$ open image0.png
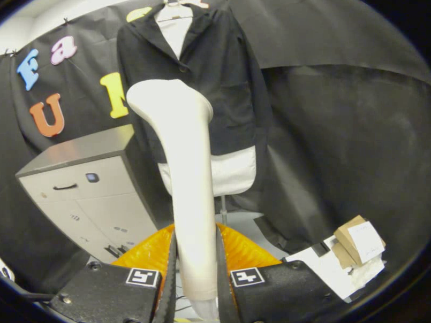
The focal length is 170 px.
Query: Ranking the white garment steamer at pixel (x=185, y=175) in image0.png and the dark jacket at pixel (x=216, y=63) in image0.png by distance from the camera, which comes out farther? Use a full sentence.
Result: Ranking the white garment steamer at pixel (x=185, y=175) in image0.png and the dark jacket at pixel (x=216, y=63) in image0.png by depth, the farther comes out as the dark jacket.
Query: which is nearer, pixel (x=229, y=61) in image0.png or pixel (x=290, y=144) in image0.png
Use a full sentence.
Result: Between pixel (x=229, y=61) in image0.png and pixel (x=290, y=144) in image0.png, the lens is nearest to pixel (x=229, y=61) in image0.png.
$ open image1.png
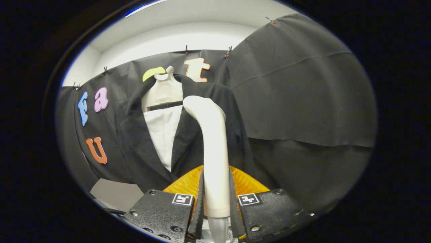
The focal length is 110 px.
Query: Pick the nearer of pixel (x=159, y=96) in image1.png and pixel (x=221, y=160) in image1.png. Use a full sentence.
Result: Of the two, pixel (x=159, y=96) in image1.png and pixel (x=221, y=160) in image1.png, the one nearest the camera is pixel (x=221, y=160) in image1.png.
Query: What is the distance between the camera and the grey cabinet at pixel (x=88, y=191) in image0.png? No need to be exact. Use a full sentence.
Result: Relative to the camera, the grey cabinet at pixel (x=88, y=191) in image0.png sits at a depth of 428 millimetres.
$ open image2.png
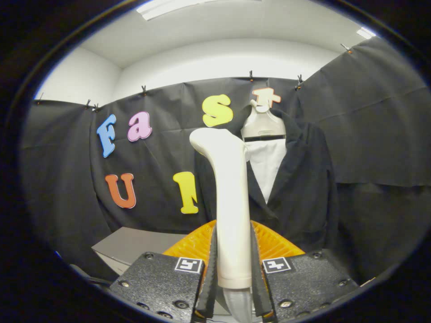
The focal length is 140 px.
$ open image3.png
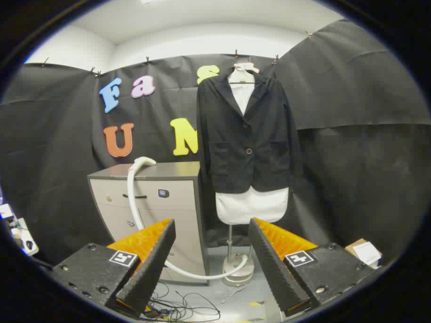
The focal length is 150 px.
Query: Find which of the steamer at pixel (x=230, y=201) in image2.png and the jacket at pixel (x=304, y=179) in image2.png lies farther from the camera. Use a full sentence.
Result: Of the two, the steamer at pixel (x=230, y=201) in image2.png and the jacket at pixel (x=304, y=179) in image2.png, the farther is the jacket.
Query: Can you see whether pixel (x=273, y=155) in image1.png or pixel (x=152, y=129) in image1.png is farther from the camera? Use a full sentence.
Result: Between pixel (x=273, y=155) in image1.png and pixel (x=152, y=129) in image1.png, the more distant from the lens is pixel (x=273, y=155) in image1.png.
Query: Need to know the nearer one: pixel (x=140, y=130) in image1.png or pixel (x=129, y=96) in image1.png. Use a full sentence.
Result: Of the two, pixel (x=140, y=130) in image1.png and pixel (x=129, y=96) in image1.png, the one nearest the camera is pixel (x=140, y=130) in image1.png.
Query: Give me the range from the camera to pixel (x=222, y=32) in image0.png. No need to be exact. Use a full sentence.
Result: Pixel (x=222, y=32) in image0.png appears at a camera distance of 391 millimetres.
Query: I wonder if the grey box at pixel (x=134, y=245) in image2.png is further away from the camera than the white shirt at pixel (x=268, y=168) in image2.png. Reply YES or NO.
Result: YES.
